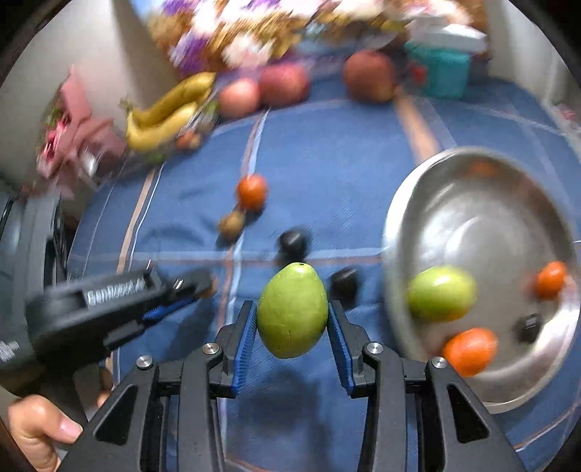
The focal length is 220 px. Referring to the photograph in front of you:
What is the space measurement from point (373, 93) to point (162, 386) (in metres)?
0.34

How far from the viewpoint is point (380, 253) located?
0.592ft

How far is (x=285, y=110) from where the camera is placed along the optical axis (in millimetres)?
289

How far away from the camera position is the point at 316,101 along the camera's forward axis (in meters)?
0.28

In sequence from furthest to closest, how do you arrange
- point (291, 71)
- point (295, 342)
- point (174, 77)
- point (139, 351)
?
point (174, 77) → point (291, 71) → point (139, 351) → point (295, 342)

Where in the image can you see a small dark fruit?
[529,326]

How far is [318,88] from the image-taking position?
29.3 cm

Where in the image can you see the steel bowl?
[450, 203]

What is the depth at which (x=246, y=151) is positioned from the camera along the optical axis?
280 mm

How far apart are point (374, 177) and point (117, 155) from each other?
0.64 meters

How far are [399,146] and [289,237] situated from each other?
0.523 ft

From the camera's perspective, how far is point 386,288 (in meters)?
0.14

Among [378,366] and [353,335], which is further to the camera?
[353,335]

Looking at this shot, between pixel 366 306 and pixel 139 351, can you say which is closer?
pixel 366 306

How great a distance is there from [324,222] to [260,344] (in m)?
0.13

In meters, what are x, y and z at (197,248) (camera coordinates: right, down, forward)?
(-0.109, -0.001, 0.250)

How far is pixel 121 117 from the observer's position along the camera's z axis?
37.7 cm

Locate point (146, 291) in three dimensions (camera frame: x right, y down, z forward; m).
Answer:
(-0.078, 0.023, 0.102)

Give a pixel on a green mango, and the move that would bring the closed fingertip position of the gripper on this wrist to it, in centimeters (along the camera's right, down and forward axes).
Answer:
(292,309), offset (0.0, -0.7, -2.2)

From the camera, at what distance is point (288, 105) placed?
29.3cm
